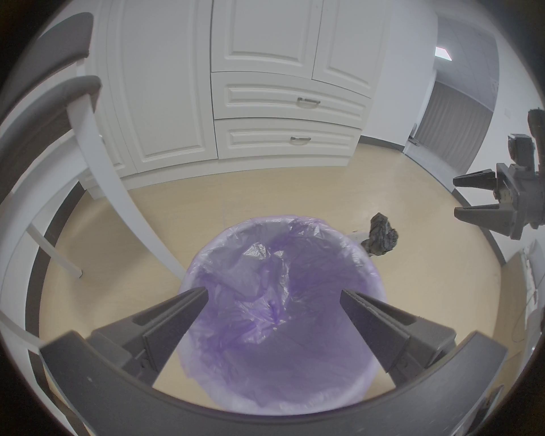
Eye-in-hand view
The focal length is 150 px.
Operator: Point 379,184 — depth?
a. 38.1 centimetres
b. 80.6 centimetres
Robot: b. 80.6 centimetres
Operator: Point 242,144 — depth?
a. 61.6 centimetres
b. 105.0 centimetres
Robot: a. 61.6 centimetres
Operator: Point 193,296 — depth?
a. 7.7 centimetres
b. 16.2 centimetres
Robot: a. 7.7 centimetres
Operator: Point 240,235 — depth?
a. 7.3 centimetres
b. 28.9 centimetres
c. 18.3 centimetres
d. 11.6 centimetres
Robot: c. 18.3 centimetres
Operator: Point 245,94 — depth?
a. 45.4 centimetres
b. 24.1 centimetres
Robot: a. 45.4 centimetres
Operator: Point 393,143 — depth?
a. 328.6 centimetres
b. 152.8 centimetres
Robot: b. 152.8 centimetres
